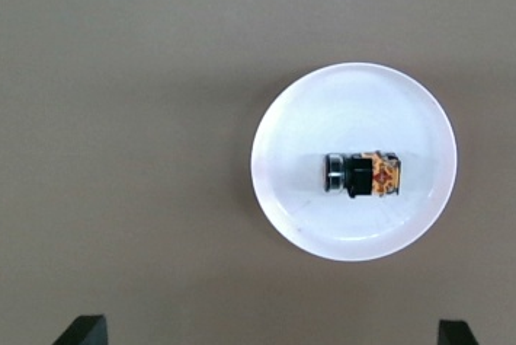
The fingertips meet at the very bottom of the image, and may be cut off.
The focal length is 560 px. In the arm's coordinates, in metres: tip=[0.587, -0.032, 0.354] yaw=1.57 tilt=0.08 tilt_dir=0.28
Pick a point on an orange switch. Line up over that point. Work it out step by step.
Orange switch: pixel (365, 172)
Going straight down, the gripper lands at: (289, 121)
Gap right in the picture ~ 0.066 m
Gap up in the picture ~ -0.042 m
Picture right, in the arm's axes = (cos(yaw), sin(yaw)) = (cos(1.57), sin(1.57)) = (0.001, 1.000)
Picture up, in the arm's axes = (-sin(yaw), cos(yaw)) = (-1.000, 0.001)
Move = gap right * picture right + gap up * picture up = 0.066 * (0.001, 1.000) + (-0.042) * (-1.000, 0.001) = (0.042, 0.066) m
New position = tip + move = (0.587, -0.032) + (0.042, 0.066) = (0.629, 0.034) m
Distance to move = sqrt(0.042**2 + 0.066**2) = 0.078 m
Lined up before the move (within 0.02 m)? 0.078 >= 0.02, so no
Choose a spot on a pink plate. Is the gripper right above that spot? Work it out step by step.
Pink plate: pixel (313, 214)
Going straight down, the gripper lands at: (289, 121)
Gap right in the picture ~ 0.020 m
Gap up in the picture ~ -0.090 m
Picture right, in the arm's axes = (cos(yaw), sin(yaw)) = (cos(1.57), sin(1.57)) = (0.001, 1.000)
Picture up, in the arm's axes = (-sin(yaw), cos(yaw)) = (-1.000, 0.001)
Move = gap right * picture right + gap up * picture up = 0.020 * (0.001, 1.000) + (-0.090) * (-1.000, 0.001) = (0.090, 0.020) m
New position = tip + move = (0.587, -0.032) + (0.090, 0.020) = (0.677, -0.012) m
Distance to move = sqrt(0.090**2 + 0.020**2) = 0.092 m
Lined up (within 0.02 m)? 0.092 >= 0.02, so no
